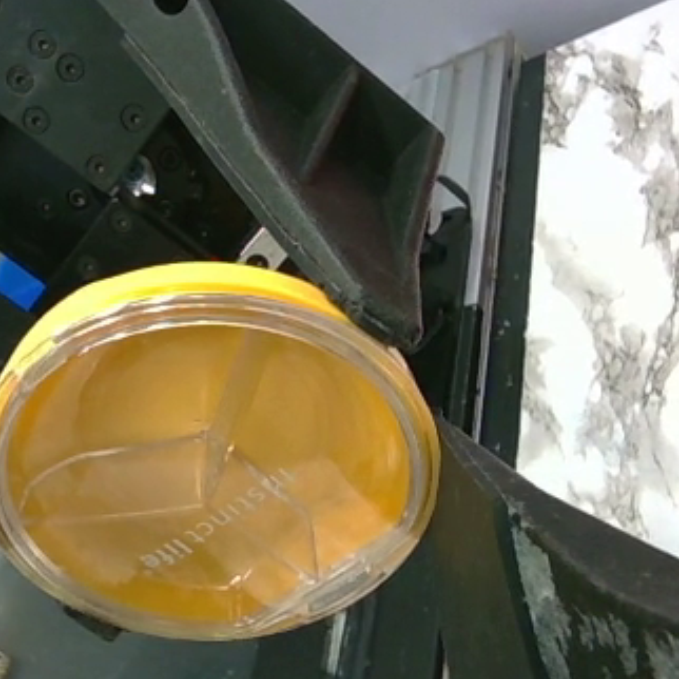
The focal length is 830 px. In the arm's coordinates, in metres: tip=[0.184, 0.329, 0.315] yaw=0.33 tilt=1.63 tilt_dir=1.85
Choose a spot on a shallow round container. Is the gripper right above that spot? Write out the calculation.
Shallow round container: pixel (205, 456)
Going straight down, the gripper lands at: (216, 442)
Gap right in the image ≈ 0.002 m
Gap up in the image ≈ -0.007 m
Image right, in the arm's axes = (cos(yaw), sin(yaw)) = (cos(0.33), sin(0.33)) = (0.946, 0.324)
Image up, in the arm's axes = (-sin(yaw), cos(yaw)) = (-0.324, 0.946)
Move = gap right * image right + gap up * image up = 0.002 * (0.946, 0.324) + (-0.007) * (-0.324, 0.946) = (0.004, -0.006) m
Goal = tip + move = (0.184, 0.329) + (0.004, -0.006) = (0.188, 0.323) m
Distance to move = sqrt(0.004^2 + (-0.006)^2) = 0.007 m
Lined up (within 0.02 m)? 0.007 < 0.02, so yes
